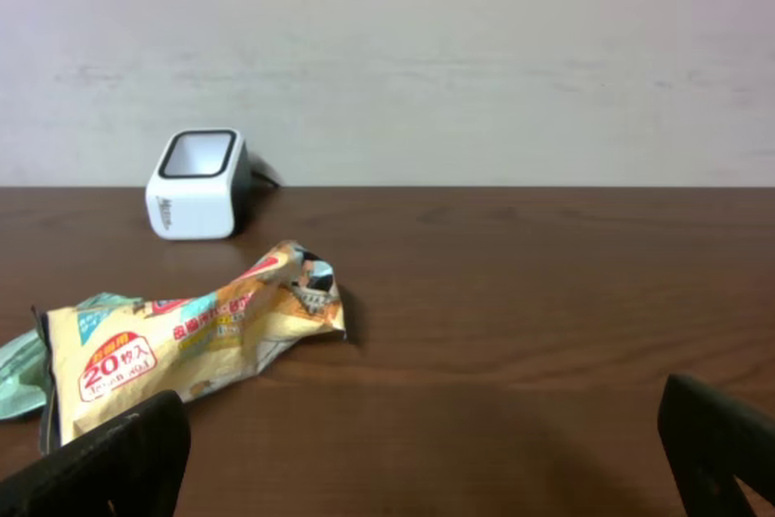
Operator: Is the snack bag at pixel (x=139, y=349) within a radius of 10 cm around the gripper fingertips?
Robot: No.
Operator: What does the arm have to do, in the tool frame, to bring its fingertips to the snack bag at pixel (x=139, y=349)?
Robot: Left by 15.1 cm, down by 8.1 cm and forward by 13.8 cm.
